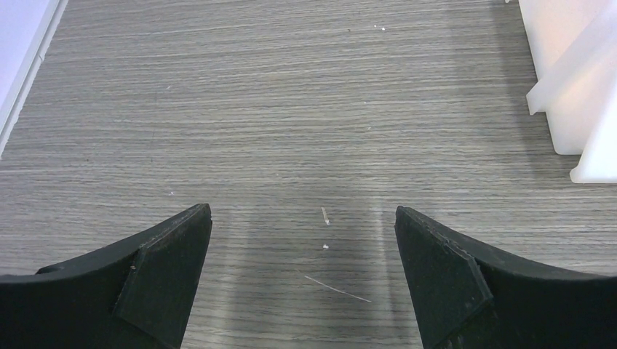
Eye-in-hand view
Is pixel (544, 145) nearer the camera than pixel (102, 286), or is it the reverse?
Pixel (102, 286).
i need the depth for pixel (490, 43)
Use cm.
21.1 cm.
Tell me the distance from the viewpoint to pixel (226, 282). Use cm.
17.8 cm.
Give me the depth of pixel (110, 146). Use cm.
22.3 cm.
Which has the larger depth value, pixel (84, 249) or pixel (132, 244)?
Pixel (84, 249).
Give the 3D distance separating pixel (132, 244) and pixel (110, 146). Use cm.
16.0 cm.
